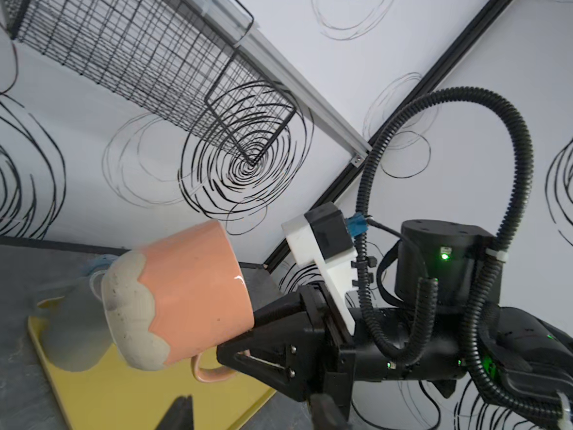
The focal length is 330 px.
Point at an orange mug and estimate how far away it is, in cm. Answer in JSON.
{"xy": [174, 288], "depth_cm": 21.5}
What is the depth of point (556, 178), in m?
0.64
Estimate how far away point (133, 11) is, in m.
0.38
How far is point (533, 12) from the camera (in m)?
0.70
